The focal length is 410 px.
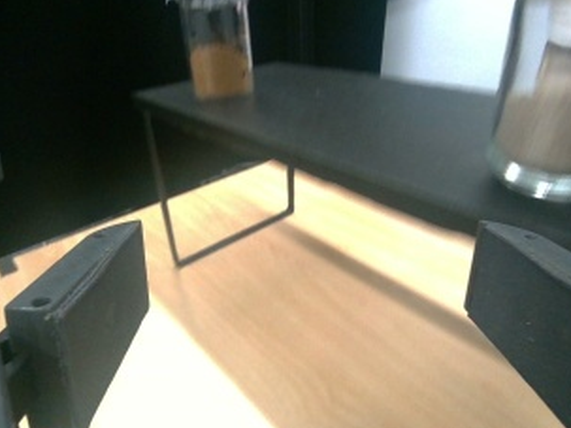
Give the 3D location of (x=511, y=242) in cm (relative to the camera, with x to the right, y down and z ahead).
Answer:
(4.8, 0.6, 8.9)

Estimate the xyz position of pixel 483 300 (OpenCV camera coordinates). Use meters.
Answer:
(0.047, 0.021, 0.099)

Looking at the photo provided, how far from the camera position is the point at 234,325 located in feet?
1.589

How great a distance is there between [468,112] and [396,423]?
0.930 feet

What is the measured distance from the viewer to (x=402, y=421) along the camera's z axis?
38.7cm

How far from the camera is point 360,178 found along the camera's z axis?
227 millimetres

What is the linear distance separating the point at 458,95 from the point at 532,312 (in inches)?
12.52

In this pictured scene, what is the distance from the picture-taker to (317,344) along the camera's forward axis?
1.514 ft

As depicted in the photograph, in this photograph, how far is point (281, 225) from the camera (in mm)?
679

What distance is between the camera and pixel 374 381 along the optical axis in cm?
42.2

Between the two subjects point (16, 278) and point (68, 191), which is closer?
point (16, 278)

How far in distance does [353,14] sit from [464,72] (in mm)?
490

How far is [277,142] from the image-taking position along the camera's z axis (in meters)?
0.274

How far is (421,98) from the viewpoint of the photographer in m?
0.351

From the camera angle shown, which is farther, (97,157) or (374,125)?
(97,157)

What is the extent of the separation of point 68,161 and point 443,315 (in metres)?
0.893

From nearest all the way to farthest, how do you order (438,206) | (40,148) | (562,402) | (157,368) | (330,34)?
(562,402) → (438,206) → (157,368) → (40,148) → (330,34)

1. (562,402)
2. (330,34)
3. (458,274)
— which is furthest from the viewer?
(330,34)

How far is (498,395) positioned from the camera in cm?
40.6

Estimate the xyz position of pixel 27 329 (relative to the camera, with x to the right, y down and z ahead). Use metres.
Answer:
(-0.040, 0.018, 0.062)

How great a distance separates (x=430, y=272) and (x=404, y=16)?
1.418 meters

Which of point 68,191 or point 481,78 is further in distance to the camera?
point 481,78

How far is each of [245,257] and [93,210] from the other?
0.612 metres
